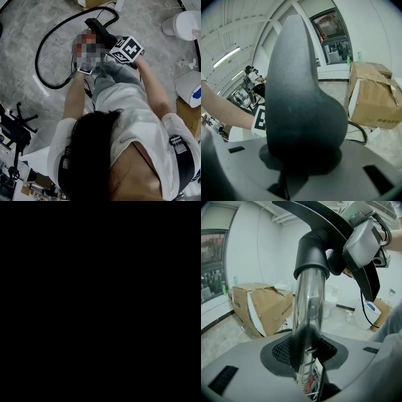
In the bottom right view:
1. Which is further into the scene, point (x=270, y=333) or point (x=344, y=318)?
Point (x=344, y=318)
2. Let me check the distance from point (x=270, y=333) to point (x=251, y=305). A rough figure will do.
0.5 metres
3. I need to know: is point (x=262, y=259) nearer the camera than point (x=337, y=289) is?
Nope
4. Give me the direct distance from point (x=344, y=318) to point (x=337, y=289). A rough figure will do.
0.7 metres
